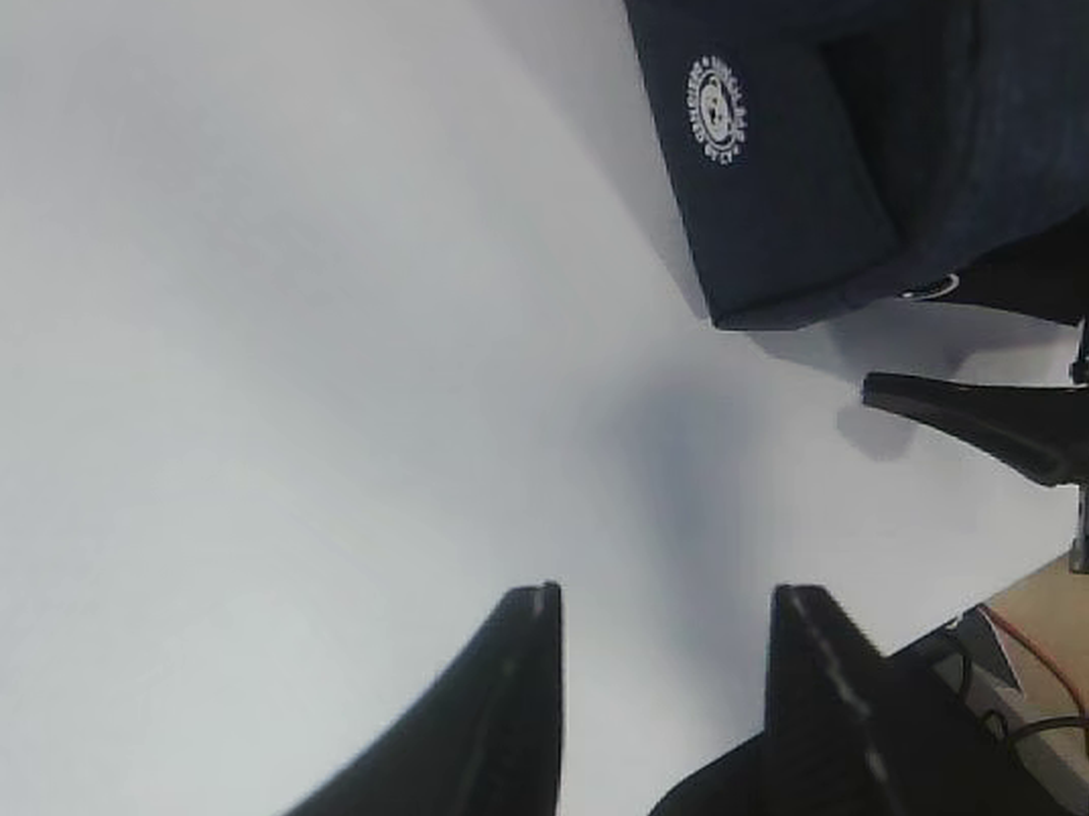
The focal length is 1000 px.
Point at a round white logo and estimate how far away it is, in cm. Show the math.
Location: (716, 108)
Endpoints: (706, 57), (727, 164)
Span in pixels = √((727 - 706)² + (164 - 57)²) = 109 px
True span ≈ 3.4 cm
Distance from the camera = focal length × true span / span in pixels = 1000 × 3.4 / 109 = 31.2 cm
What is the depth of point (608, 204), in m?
0.377
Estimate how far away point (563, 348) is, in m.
0.371
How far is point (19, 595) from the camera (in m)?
0.330
